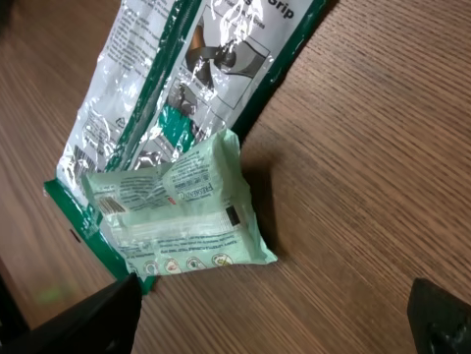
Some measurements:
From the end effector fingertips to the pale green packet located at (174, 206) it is 103 millimetres.
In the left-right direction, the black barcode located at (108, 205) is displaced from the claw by 109 millimetres left.
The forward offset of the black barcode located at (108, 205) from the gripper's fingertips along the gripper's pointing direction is 107 millimetres.
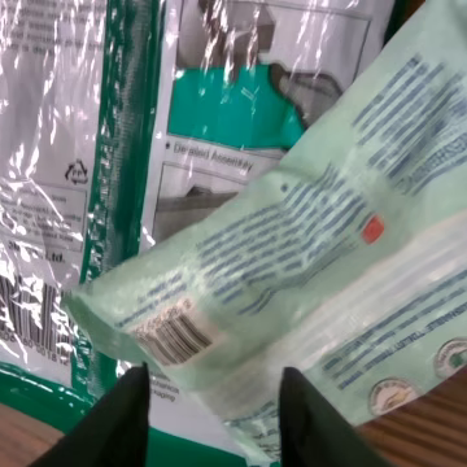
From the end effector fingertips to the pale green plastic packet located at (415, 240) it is 60 millimetres.
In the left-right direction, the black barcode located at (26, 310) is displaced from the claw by 73 millimetres left.
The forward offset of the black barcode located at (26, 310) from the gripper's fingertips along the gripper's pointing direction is 63 millimetres.
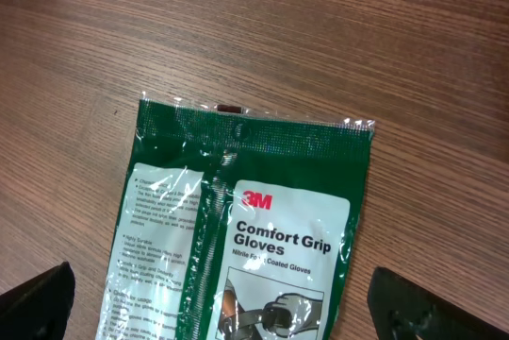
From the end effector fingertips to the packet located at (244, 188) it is 78 millimetres.
